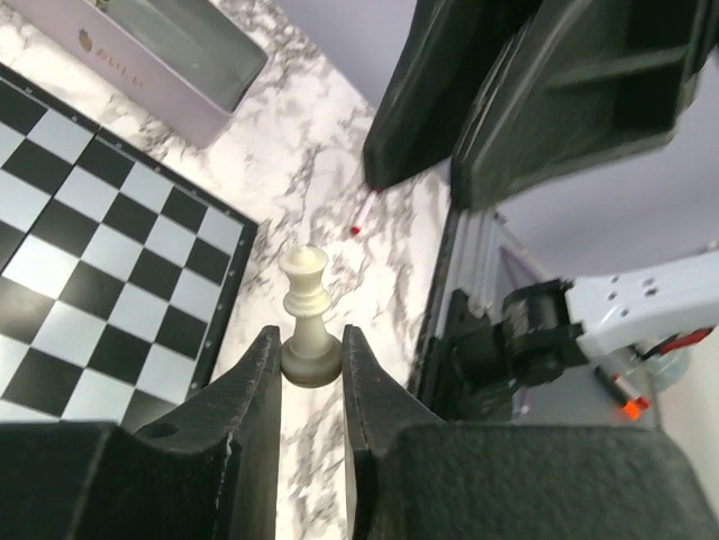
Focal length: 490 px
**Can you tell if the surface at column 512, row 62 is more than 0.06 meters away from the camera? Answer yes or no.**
Yes

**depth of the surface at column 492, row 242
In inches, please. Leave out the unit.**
29.5

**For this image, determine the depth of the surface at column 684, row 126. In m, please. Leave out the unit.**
0.635

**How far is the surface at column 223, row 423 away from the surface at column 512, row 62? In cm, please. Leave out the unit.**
10.0

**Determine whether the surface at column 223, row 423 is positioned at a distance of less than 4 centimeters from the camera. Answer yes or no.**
No

